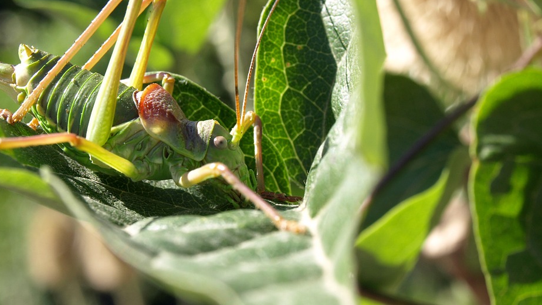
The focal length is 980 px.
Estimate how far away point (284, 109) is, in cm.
12.9
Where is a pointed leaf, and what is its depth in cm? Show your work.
Location: (409, 186)
Opposite edges: (385, 286), (427, 91)
Size in the image = sqrt((427 - 385)**2 + (286 - 91)**2) = 199 px
Actual size ~ 2.7 cm
Depth = focal length * actual size / size in the image = 980 * 2.7 / 199 = 13.3 cm
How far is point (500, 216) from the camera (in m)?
0.12
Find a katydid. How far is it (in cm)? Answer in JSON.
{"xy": [113, 107], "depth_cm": 13.4}
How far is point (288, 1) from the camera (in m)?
0.13
